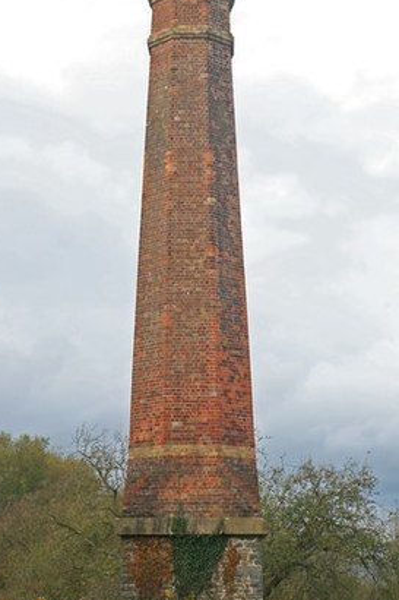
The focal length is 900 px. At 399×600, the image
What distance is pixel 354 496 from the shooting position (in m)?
26.2

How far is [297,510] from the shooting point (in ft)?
86.5

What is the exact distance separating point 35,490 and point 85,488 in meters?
13.3

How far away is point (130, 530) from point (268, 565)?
9.99m

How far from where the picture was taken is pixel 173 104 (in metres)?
19.0

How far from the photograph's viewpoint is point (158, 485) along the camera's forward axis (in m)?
16.9

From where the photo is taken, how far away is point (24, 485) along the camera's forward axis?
1840 inches

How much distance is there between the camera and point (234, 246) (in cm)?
1851

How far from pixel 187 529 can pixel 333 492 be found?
10718 millimetres

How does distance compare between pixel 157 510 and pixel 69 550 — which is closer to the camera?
pixel 157 510

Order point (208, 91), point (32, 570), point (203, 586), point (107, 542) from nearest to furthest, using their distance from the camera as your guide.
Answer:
1. point (203, 586)
2. point (208, 91)
3. point (107, 542)
4. point (32, 570)

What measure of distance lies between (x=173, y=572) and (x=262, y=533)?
1789mm

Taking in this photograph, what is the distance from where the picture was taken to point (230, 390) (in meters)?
17.5

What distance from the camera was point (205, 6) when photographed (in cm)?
1961

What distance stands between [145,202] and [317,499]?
1177cm

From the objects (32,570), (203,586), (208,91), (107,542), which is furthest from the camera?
(32,570)

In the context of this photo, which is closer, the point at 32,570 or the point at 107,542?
the point at 107,542

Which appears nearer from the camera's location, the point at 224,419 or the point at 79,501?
the point at 224,419

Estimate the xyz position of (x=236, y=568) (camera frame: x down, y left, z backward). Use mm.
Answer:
(4895, -666, -16384)

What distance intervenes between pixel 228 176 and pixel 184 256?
2.15 metres

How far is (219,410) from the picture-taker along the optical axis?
17.2m

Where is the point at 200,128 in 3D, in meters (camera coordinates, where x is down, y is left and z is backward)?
(-3.60, -0.03, -18.80)

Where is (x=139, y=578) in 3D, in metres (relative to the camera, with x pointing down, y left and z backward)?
(5.14, 1.11, -16.55)
